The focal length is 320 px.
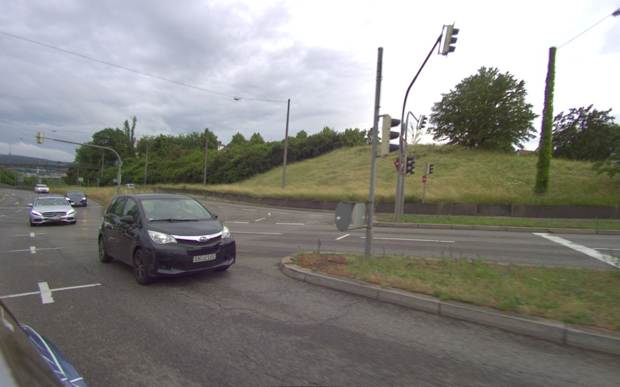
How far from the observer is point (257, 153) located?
56.8m

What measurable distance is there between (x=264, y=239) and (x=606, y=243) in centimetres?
1097

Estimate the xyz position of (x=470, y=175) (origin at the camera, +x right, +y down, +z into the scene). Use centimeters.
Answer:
(1491, -148, 2896)

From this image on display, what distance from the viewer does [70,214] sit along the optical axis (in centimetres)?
1713

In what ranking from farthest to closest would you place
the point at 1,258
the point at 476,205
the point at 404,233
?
the point at 476,205 → the point at 404,233 → the point at 1,258

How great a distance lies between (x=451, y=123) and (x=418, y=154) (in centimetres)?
631

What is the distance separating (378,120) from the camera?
273 inches

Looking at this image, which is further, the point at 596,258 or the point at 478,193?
the point at 478,193

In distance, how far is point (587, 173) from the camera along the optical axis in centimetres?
2599

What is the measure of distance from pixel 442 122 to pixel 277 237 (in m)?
37.1

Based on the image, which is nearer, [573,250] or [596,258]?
[596,258]

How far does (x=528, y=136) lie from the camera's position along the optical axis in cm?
3667

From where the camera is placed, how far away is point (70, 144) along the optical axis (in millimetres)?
28626

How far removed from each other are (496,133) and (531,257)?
136 ft

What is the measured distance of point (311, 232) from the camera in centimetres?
1334

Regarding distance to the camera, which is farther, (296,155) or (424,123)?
(296,155)

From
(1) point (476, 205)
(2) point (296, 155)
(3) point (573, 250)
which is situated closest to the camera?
(3) point (573, 250)

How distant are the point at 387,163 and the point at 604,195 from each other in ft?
64.6

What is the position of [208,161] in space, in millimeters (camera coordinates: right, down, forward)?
(-19677, -6134, 65314)

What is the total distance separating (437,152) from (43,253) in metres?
37.9

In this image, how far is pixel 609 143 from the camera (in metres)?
45.0

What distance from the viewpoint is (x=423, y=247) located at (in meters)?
9.59

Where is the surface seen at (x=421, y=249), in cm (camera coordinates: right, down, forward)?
(333, 160, 921)
